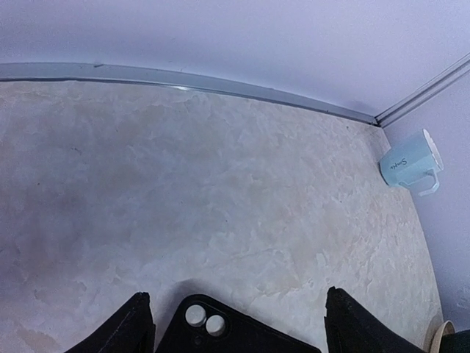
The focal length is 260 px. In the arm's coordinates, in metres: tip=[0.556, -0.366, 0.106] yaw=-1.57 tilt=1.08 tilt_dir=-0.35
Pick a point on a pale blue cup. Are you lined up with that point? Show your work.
Pale blue cup: pixel (415, 159)
Spot straight below the gripper: (168, 306)
Offset right in the picture: about 0.365 m
Offset up in the picture: about 0.202 m
Picture right, in the arm's axes = (cos(yaw), sin(yaw)) = (cos(-1.57), sin(-1.57)) = (0.001, -1.000)
Picture up, in the arm's axes = (-sin(yaw), cos(yaw)) = (1.000, 0.001)
Move = offset right * picture right + offset up * picture up = 0.365 * (0.001, -1.000) + 0.202 * (1.000, 0.001) = (0.202, -0.365) m
Goal = tip + move = (0.556, -0.366) + (0.202, -0.365) = (0.758, -0.731) m
Distance to move = sqrt(0.202^2 + (-0.365)^2) = 0.417 m
Lined up (within 0.02 m)? 0.417 >= 0.02, so no
